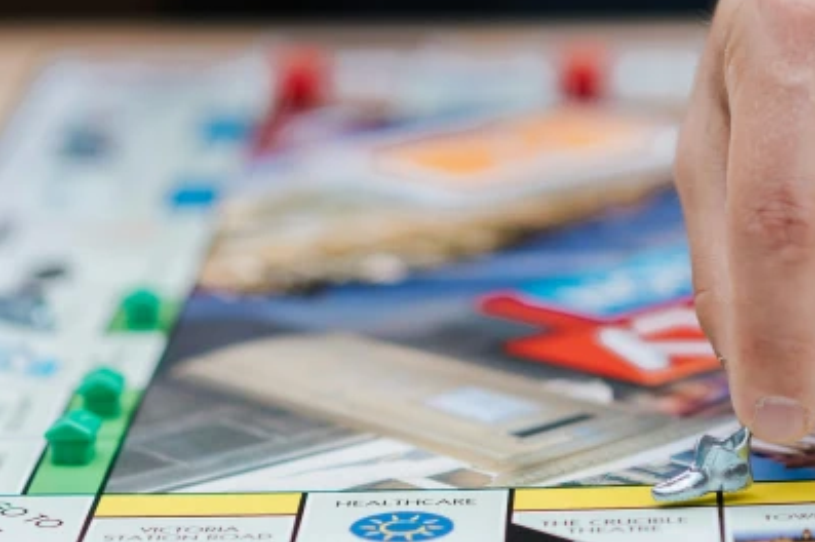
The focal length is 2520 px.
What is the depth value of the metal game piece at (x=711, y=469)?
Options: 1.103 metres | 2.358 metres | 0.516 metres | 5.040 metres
0.516 metres
